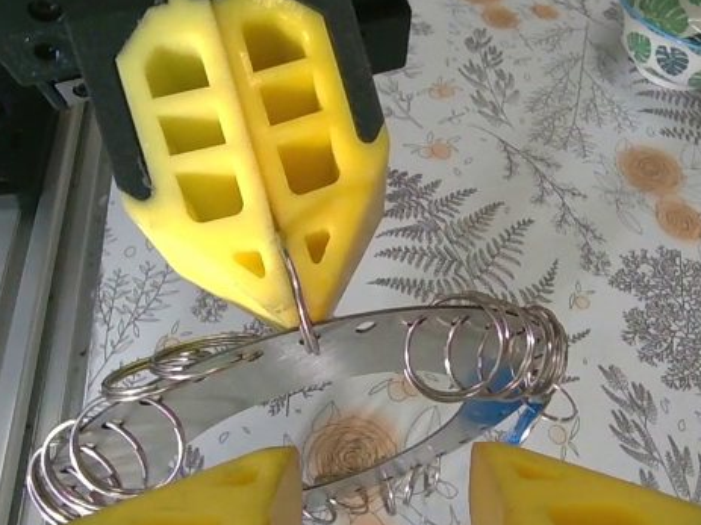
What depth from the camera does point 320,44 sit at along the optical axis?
10.9cm

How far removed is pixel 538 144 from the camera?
0.36m

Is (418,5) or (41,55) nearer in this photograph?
(41,55)

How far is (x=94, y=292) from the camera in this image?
302 millimetres

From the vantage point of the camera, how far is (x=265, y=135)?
0.355ft

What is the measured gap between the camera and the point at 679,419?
26.1 centimetres

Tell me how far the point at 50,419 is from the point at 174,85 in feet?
0.68

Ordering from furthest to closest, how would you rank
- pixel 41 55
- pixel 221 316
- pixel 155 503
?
pixel 221 316 → pixel 41 55 → pixel 155 503

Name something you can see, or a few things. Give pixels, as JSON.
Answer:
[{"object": "blue key", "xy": [520, 425]}, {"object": "keyring", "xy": [268, 397]}]

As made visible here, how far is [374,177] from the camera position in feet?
0.37

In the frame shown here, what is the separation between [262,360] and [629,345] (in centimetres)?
22.7

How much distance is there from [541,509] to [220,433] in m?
0.21

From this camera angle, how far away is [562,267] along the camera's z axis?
12.22 inches

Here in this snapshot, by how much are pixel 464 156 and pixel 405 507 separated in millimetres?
207

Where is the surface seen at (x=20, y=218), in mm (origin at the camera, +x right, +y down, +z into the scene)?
(-179, -24, 327)

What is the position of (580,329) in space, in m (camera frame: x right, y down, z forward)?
(0.114, 0.033, 0.288)

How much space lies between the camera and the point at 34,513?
0.813ft

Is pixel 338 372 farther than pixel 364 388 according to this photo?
No
